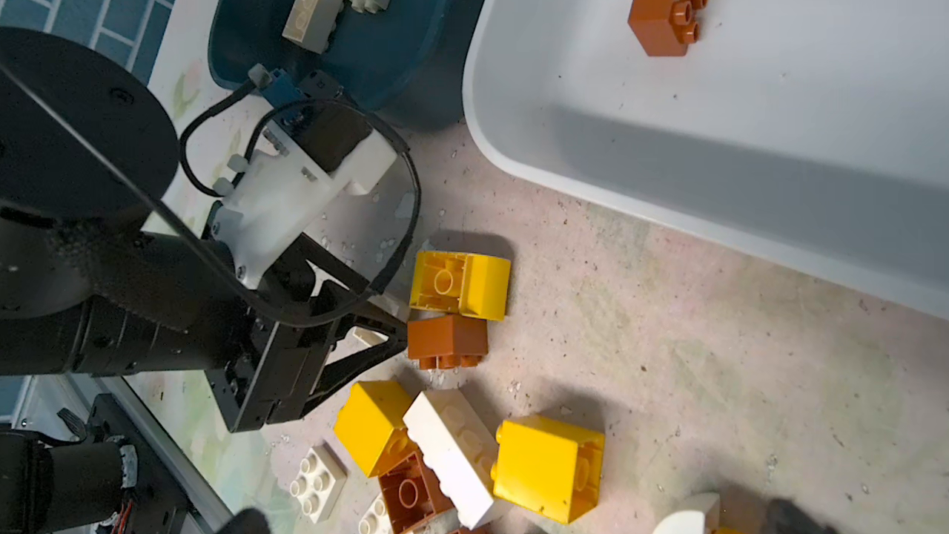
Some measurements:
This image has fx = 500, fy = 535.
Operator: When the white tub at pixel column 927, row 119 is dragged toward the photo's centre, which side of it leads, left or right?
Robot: left
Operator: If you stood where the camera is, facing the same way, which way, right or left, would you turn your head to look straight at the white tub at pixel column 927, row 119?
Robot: right
